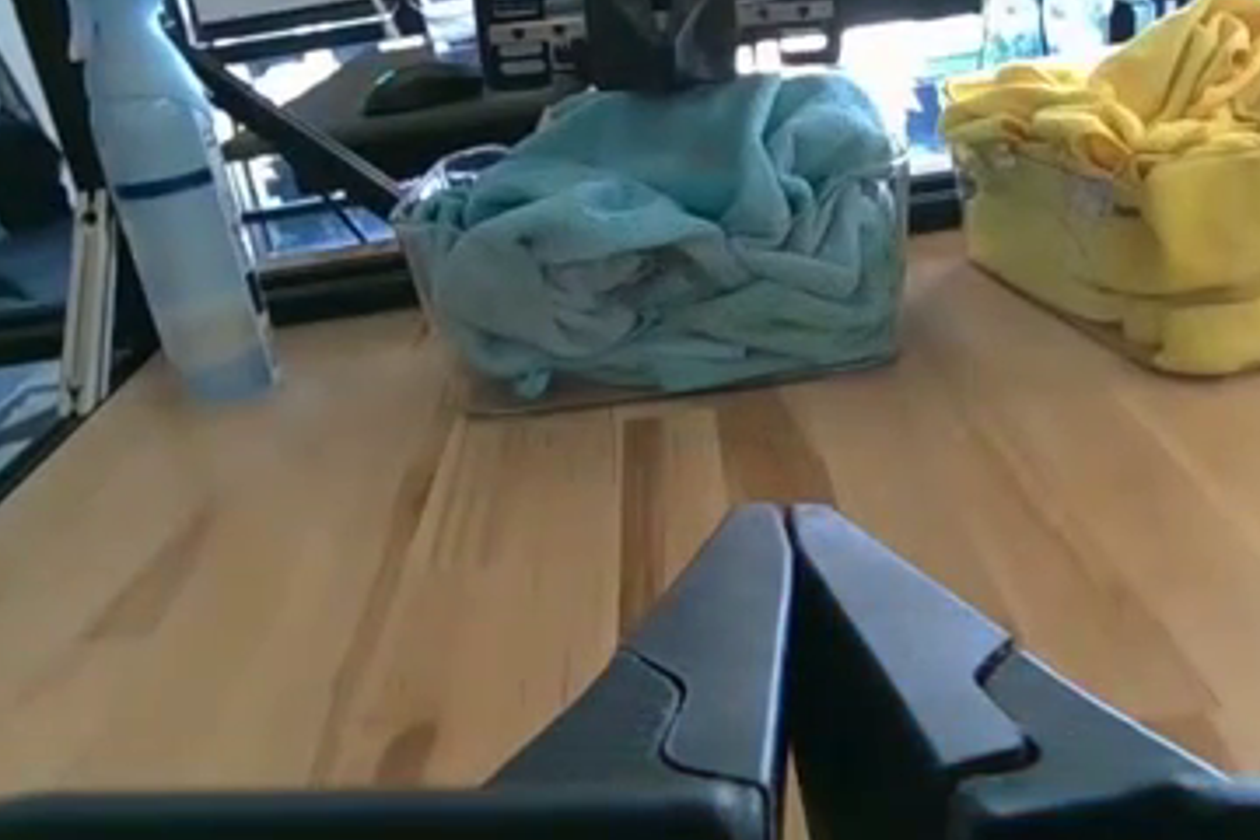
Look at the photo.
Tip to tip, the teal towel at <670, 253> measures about 23.7 centimetres.
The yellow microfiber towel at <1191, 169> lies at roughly 48.2 centimetres from the camera.
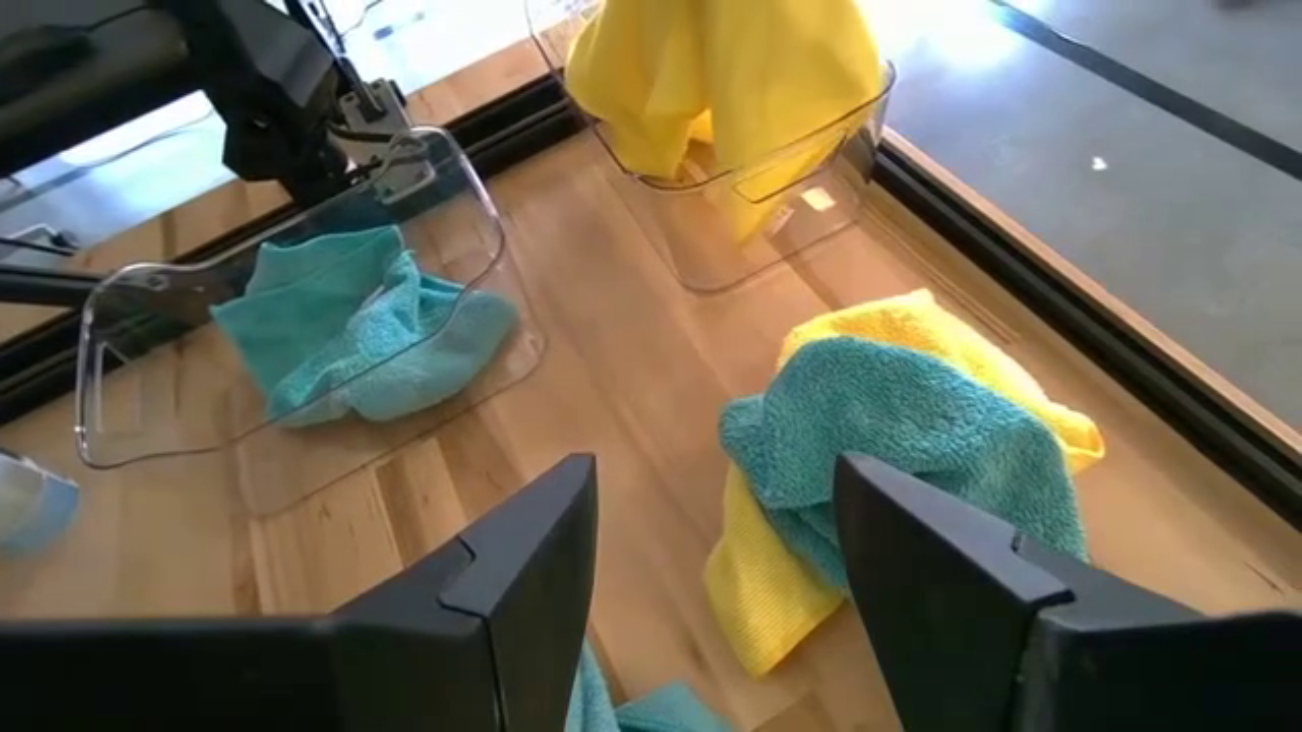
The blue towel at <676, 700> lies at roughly 30.8 centimetres from the camera.
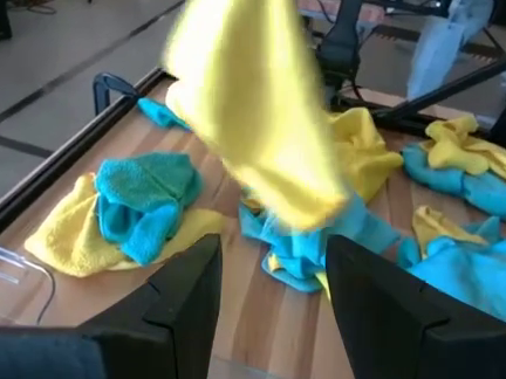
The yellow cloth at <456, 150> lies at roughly 63.5 centimetres from the camera.
